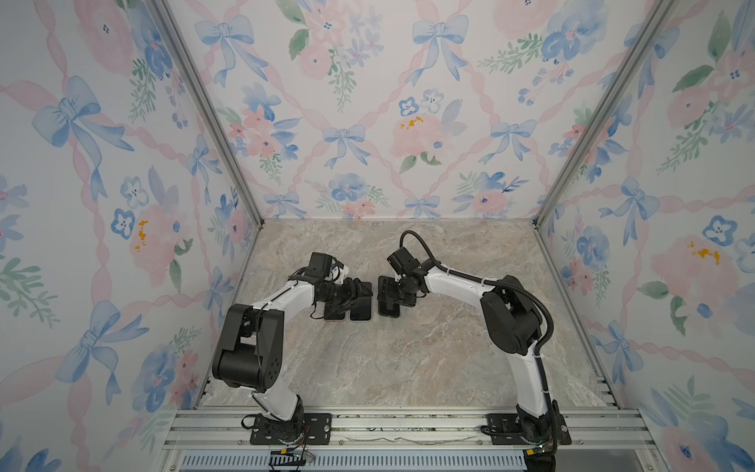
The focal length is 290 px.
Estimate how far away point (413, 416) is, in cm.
79.0
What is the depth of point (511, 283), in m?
0.578
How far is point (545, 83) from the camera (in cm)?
85.7
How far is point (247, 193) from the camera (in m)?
1.133
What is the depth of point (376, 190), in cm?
115.9
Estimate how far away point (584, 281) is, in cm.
100.0
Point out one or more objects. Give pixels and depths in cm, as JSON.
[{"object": "aluminium rail frame", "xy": [319, 439], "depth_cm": 74.7}]
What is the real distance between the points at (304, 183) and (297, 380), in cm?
69.6
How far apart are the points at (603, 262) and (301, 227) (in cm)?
107.0
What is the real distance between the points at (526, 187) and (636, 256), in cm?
45.2
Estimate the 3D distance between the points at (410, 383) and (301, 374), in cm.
31.6
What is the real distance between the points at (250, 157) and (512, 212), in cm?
105.2
